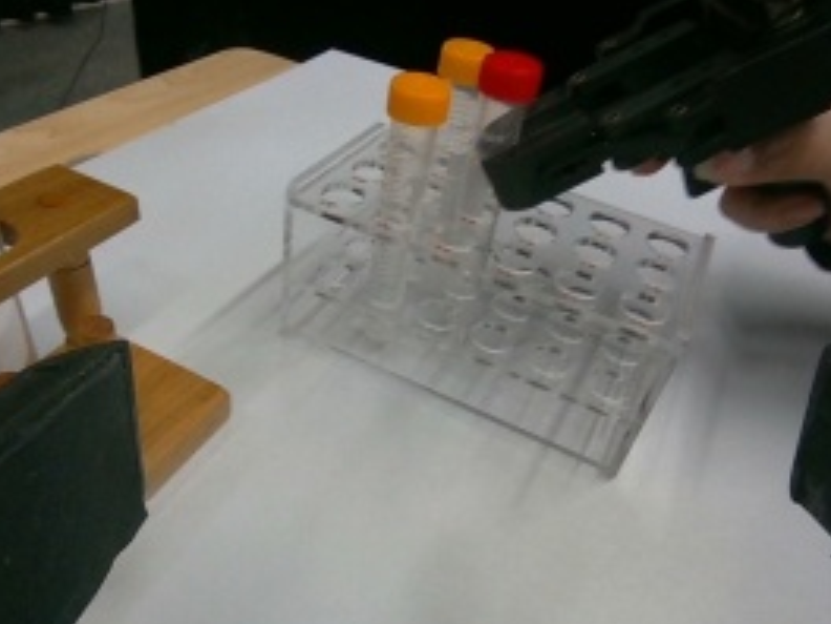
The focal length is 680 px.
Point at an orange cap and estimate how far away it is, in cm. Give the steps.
Position in the image: (420, 89)
Edge pixels: (388, 99), (448, 99)
Span in pixels = 448 - 388 = 60 px
Actual span ≈ 2.0 cm
Distance = focal length × actual span / span in pixels = 680 × 2.0 / 60 = 22.7 cm
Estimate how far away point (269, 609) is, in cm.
21.0
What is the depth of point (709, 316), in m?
0.36
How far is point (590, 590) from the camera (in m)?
0.23
